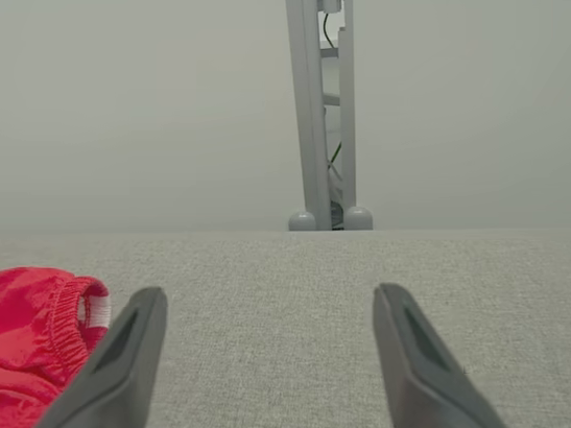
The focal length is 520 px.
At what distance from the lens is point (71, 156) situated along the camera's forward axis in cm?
70.5

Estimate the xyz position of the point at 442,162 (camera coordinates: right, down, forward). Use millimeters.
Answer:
(195, -64, 662)

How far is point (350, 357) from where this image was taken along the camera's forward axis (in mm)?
257

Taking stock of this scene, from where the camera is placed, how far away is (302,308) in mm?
303

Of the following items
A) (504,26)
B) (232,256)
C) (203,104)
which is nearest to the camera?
(232,256)

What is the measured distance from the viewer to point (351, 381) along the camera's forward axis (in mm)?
242

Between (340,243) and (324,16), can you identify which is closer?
(340,243)

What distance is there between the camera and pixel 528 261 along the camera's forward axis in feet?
1.111

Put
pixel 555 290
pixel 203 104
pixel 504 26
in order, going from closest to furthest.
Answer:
pixel 555 290 < pixel 504 26 < pixel 203 104

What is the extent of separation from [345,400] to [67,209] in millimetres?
628

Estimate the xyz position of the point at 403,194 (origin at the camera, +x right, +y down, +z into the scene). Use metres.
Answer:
(0.154, -0.024, 0.691)

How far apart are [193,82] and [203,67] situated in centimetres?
2.3

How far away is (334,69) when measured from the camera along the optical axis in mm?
633

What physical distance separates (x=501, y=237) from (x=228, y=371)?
230mm

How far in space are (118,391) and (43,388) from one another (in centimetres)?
17.5

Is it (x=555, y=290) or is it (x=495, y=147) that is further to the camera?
(x=495, y=147)

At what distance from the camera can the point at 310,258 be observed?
37.0 cm

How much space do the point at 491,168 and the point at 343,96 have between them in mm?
204

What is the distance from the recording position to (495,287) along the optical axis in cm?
31.0

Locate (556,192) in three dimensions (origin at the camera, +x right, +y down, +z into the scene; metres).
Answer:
(0.337, -0.026, 0.657)

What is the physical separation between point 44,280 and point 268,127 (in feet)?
1.408

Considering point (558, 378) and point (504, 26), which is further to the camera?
point (504, 26)

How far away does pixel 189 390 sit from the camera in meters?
0.243
